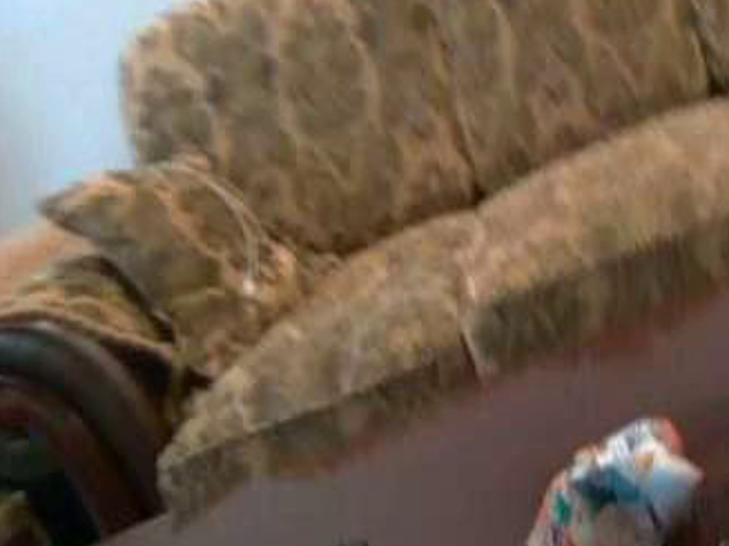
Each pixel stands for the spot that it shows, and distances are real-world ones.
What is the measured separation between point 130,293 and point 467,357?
62.7cm

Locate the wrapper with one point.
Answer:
(618, 495)

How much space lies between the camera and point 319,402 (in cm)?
111.0

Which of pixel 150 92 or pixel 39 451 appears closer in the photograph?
pixel 39 451

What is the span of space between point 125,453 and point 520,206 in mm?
739

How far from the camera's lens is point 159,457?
1.25 metres

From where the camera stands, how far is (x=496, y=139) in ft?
5.06

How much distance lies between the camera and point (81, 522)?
1.36 meters

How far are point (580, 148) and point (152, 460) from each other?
0.93 meters

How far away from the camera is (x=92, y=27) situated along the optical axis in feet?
6.72

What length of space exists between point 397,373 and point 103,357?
0.49 meters

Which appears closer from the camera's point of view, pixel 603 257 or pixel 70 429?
pixel 603 257

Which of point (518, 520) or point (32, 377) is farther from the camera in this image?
point (32, 377)

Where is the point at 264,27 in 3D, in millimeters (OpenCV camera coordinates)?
(-210, -401, 1677)

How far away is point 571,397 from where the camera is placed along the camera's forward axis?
0.57 m

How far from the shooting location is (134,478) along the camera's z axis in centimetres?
125.6

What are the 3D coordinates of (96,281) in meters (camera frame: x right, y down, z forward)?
(-0.451, 0.015, 1.350)

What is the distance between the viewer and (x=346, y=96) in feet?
5.37
